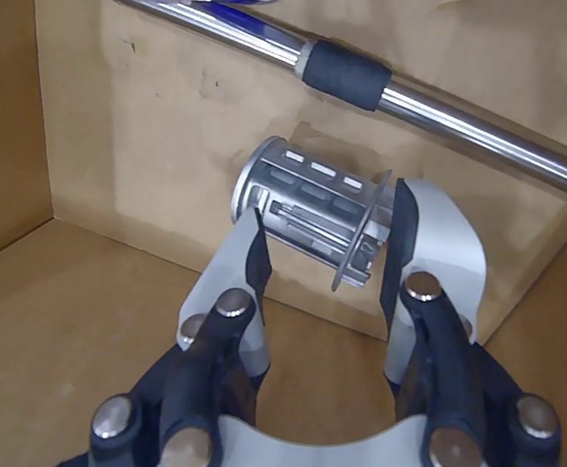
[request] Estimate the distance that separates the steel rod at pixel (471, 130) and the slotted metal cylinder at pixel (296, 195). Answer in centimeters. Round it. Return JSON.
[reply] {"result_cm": 8}
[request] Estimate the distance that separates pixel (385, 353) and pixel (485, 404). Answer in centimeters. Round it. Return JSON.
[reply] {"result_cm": 16}
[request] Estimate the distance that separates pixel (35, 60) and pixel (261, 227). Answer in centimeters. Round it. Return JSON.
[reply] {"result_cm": 17}
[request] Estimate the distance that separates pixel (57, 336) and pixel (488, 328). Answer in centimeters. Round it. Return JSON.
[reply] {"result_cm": 23}
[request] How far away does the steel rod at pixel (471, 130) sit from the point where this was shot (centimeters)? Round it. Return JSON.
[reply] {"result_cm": 14}
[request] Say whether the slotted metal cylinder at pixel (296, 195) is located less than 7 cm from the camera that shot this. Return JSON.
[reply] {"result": false}
